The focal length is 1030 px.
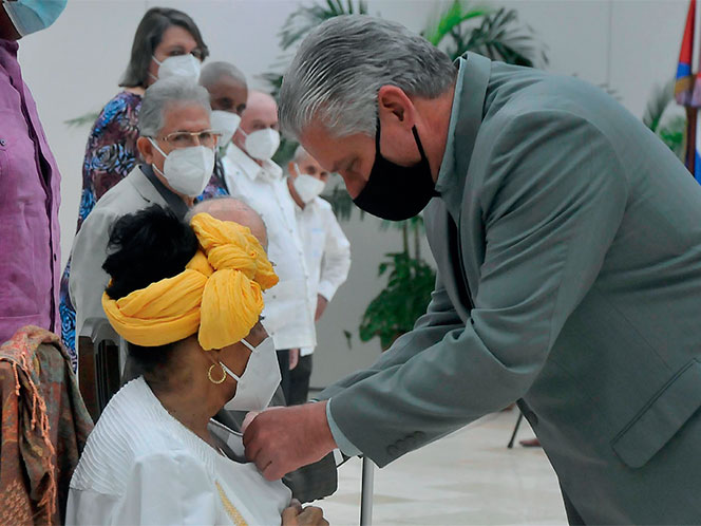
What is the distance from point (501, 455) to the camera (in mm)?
6626

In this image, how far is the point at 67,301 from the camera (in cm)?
342

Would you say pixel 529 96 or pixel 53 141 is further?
pixel 53 141

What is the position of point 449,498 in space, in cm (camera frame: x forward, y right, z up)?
(530, 51, -121)

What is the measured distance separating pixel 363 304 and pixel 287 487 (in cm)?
702

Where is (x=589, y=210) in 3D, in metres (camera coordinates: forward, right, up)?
(1.70, 0.39, 0.09)

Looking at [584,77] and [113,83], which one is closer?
[113,83]

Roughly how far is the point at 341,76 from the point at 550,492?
4087mm

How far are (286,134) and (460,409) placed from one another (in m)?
0.66

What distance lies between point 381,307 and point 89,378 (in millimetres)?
6617

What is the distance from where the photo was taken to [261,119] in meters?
5.16

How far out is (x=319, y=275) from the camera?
21.0 ft

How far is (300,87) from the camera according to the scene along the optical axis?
1.85 meters

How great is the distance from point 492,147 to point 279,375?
2.27 feet

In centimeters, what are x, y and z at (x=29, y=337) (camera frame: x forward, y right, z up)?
(174, -54, -13)

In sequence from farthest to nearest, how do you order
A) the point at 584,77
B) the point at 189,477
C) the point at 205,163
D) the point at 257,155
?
1. the point at 584,77
2. the point at 257,155
3. the point at 205,163
4. the point at 189,477

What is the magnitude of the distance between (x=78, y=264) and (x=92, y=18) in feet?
15.0

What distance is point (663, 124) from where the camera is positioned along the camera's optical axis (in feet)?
28.4

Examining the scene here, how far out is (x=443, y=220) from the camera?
205 cm

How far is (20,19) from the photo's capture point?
2.79m

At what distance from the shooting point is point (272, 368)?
6.84 ft

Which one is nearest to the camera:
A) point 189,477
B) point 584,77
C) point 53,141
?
point 189,477

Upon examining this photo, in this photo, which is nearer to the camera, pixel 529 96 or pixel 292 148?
pixel 529 96
